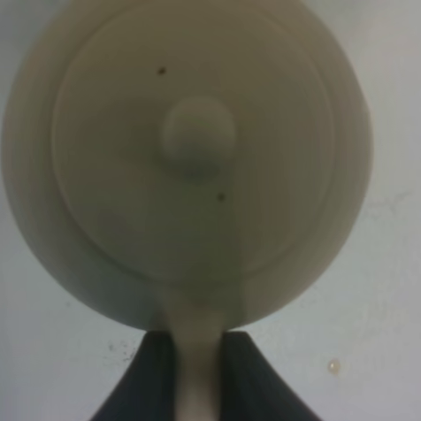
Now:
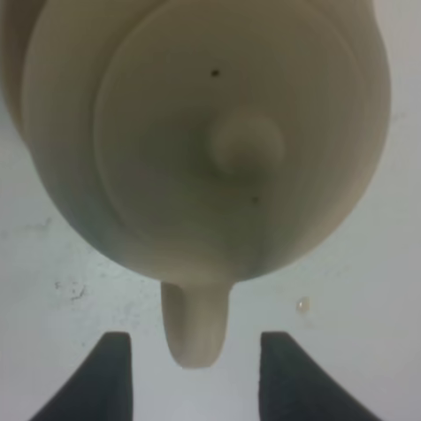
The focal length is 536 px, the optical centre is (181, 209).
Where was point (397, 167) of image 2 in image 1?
[405, 240]
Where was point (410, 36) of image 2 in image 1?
[402, 130]
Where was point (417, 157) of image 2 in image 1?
out of view
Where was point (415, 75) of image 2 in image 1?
[410, 162]
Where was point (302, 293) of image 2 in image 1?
[329, 356]
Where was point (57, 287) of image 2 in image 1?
[110, 351]
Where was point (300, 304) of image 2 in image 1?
[328, 367]
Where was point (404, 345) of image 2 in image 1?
out of view
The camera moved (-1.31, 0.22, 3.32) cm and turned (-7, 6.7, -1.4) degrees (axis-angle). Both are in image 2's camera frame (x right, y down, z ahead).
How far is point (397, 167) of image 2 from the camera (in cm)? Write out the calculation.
Same point in image 1: (405, 240)
Lens distortion: small
Corrected for the turn = (405, 240) rotated by (7, -6.7, 1.4) degrees = (334, 179)
Shift in x = 334 - 397 = -63 px
Pixels from centre = 334 - 181 = 153 px
Depth = (focal length × move right - pixels from centre × move ahead) / shift = (536 × (-1.31) - 153 × 3.32) / (-63) = (-702.16 - 507.96) / (-63) = -1210.12 / (-63) = 19.2 cm
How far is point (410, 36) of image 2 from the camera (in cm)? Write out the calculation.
Same point in image 1: (402, 130)
Lens distortion: small
Corrected for the turn = (402, 130) rotated by (7, -6.7, 1.4) degrees = (339, 71)
Shift in x = 339 - 410 = -71 px
Pixels from centre = 339 - 181 = 158 px
Depth = (focal length × move right - pixels from centre × move ahead) / shift = (536 × (-1.31) - 158 × 3.32) / (-71) = (-702.16 - 524.56) / (-71) = -1226.72 / (-71) = 17.3 cm
